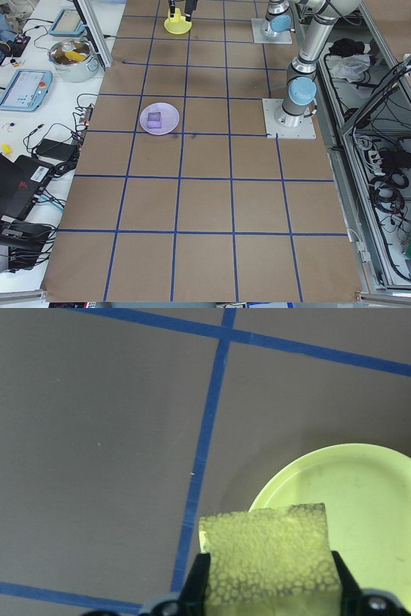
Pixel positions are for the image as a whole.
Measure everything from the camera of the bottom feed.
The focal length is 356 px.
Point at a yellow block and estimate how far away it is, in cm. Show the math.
Pixel: (267, 558)
Edge pixels: (208, 569), (334, 563)
Size in the image = √((334 − 208)² + (569 − 563)²) = 126 px
Actual size ≈ 5.0 cm
Depth = focal length × actual size ÷ size in the image = 356 × 5.0 ÷ 126 = 14.1 cm
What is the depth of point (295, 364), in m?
0.30
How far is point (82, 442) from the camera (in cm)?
29.1
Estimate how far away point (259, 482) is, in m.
0.30
